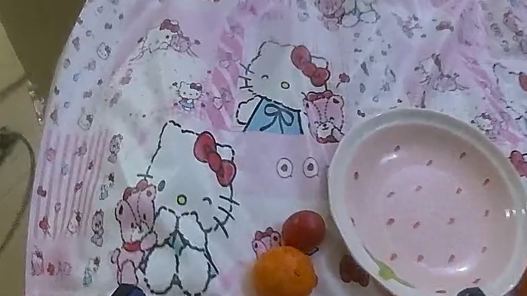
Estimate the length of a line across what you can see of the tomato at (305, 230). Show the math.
Physical size ≈ 3.0 cm
Endpoints: (285, 222), (323, 237)
Apparent size = sqrt((323 - 285)^2 + (237 - 222)^2) = 41 px
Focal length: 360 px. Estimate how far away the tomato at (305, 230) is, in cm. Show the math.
Distance from the camera = focal length * physical size / apparent size = 360 * 3.0 / 41 = 26.3 cm
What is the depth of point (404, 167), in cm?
33.4
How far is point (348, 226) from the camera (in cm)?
27.4
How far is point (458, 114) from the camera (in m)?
0.38
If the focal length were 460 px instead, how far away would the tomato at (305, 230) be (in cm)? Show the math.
Distance from the camera = focal length * physical size / apparent size = 460 * 3.0 / 41 = 33.7 cm
